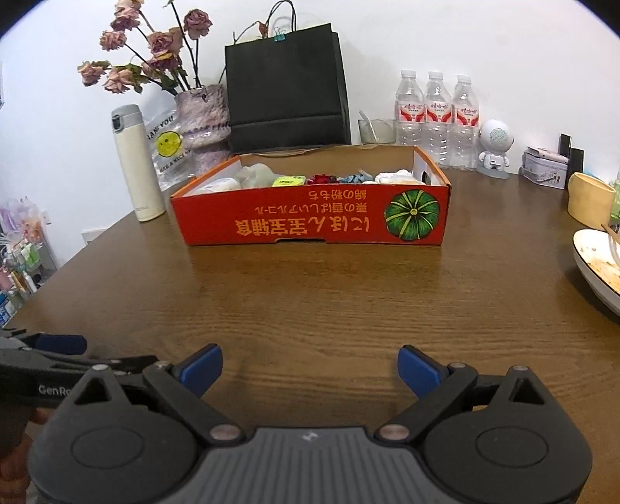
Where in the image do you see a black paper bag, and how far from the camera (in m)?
[285, 89], 0.494 m

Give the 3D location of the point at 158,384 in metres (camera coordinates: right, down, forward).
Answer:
(-0.045, 0.031, 0.073)

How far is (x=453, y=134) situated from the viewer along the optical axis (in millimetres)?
514

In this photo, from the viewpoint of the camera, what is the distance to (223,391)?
177mm

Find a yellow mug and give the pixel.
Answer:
[589,204]

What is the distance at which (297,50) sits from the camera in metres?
0.440

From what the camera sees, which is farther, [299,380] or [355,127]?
[355,127]

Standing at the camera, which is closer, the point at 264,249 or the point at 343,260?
the point at 343,260

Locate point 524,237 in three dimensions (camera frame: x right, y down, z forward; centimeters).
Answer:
(27.9, -5.5, 29.7)

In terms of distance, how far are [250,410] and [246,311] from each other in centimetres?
9.8

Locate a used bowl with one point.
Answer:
(597, 267)

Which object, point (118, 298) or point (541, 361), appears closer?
point (541, 361)

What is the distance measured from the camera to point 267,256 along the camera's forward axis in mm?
315

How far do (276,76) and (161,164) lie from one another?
0.411m

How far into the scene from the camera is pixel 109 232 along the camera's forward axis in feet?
1.590

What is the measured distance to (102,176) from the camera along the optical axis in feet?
2.770

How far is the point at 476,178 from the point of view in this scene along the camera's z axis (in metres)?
0.510

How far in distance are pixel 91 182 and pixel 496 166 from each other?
4.483ft

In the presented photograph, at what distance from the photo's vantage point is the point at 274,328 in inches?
8.81

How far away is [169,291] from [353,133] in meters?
0.549
